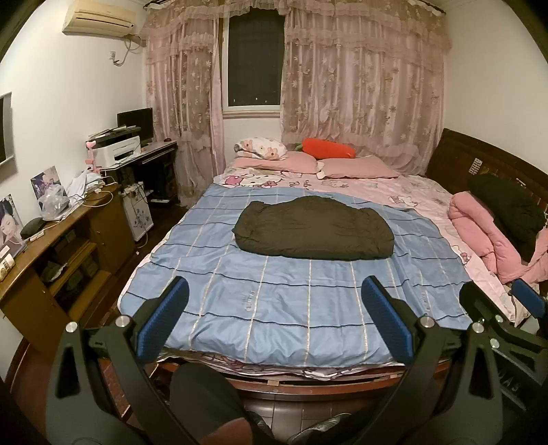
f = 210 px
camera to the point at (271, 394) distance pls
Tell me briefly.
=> 0.49 m or so.
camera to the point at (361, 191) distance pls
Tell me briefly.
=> 1.30 m or so.
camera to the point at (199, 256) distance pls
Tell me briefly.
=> 0.71 m or so.
